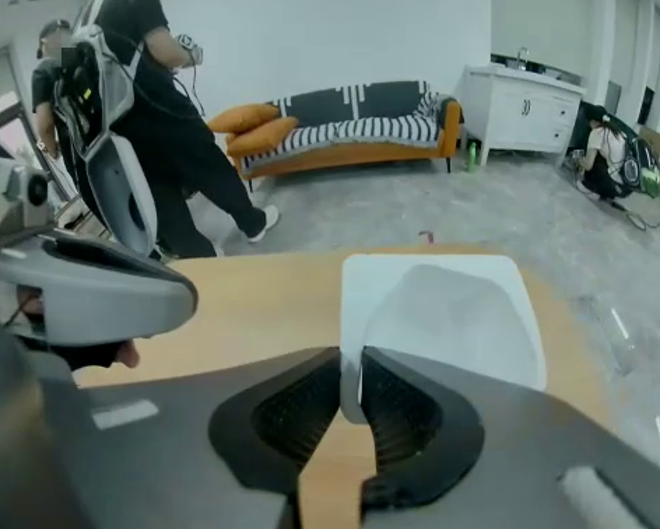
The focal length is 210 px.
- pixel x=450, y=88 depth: 50.8 in
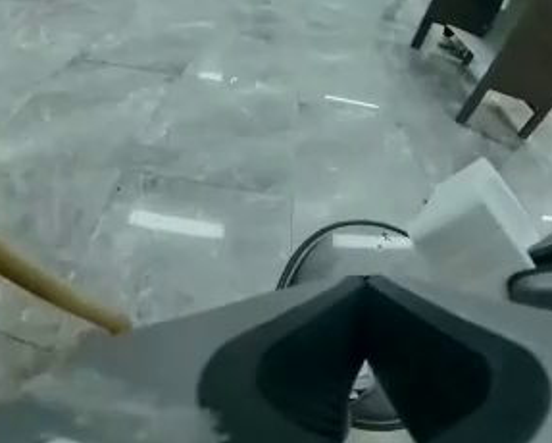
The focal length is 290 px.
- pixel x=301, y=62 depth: 40.3 in
